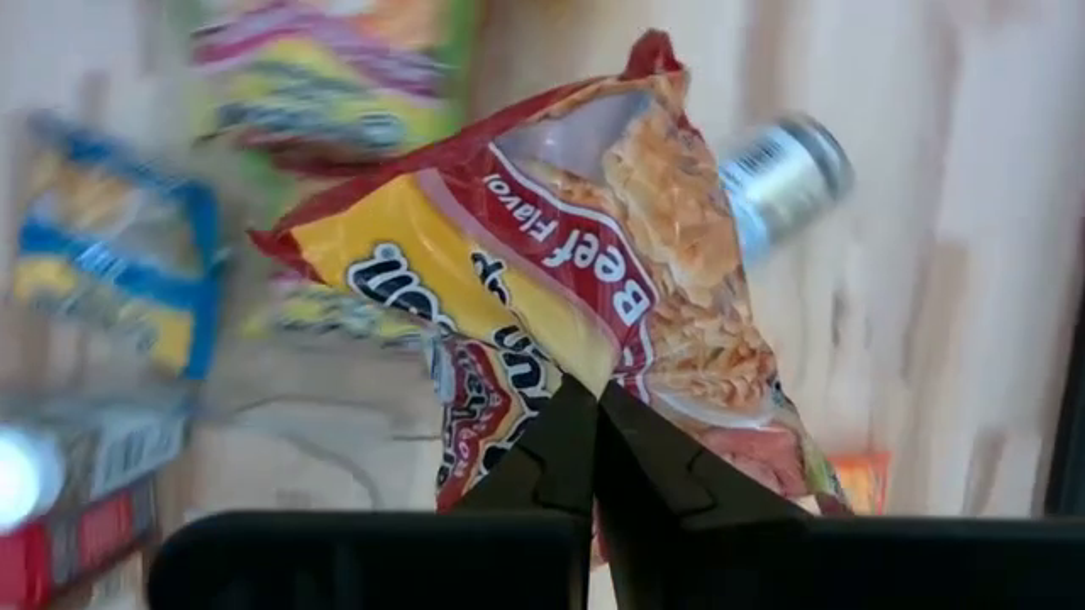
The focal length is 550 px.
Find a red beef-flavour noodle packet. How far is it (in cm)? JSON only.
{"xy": [539, 234], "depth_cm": 10.8}
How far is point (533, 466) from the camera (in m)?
0.07
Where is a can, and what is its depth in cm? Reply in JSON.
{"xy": [789, 177], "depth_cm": 27.6}
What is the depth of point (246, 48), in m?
0.25
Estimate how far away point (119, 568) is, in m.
0.33
